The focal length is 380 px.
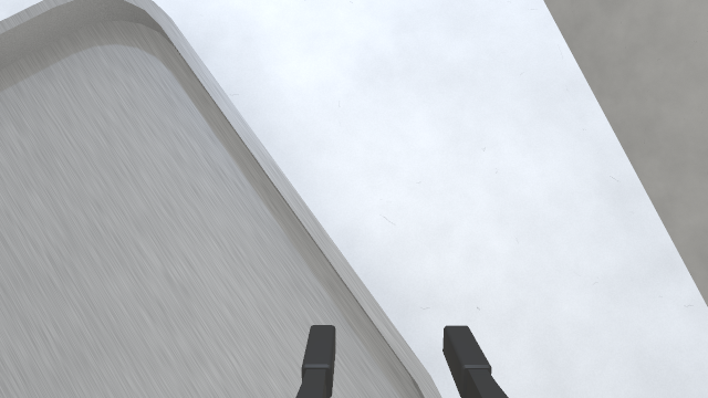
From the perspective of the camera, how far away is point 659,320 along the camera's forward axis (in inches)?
8.13

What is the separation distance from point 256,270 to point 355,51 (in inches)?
5.61

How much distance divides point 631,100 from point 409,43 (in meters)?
0.356

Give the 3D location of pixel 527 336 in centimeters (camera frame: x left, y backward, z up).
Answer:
(-9.1, -20.0, -7.3)

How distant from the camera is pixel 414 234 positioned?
0.208m

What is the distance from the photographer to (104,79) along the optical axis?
214 mm

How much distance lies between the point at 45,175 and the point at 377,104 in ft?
0.603

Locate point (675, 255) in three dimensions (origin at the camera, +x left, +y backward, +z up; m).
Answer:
(-0.183, -0.215, -0.032)

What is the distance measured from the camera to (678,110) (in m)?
0.395

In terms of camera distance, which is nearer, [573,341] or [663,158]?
[573,341]

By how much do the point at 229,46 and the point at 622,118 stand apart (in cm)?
46.6

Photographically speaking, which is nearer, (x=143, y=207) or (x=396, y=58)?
(x=143, y=207)

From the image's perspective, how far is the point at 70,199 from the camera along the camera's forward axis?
198 mm

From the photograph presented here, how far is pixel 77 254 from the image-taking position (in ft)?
0.629

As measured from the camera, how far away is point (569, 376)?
19.7 cm

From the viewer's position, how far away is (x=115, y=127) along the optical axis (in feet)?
0.683

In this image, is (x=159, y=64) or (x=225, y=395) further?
(x=159, y=64)
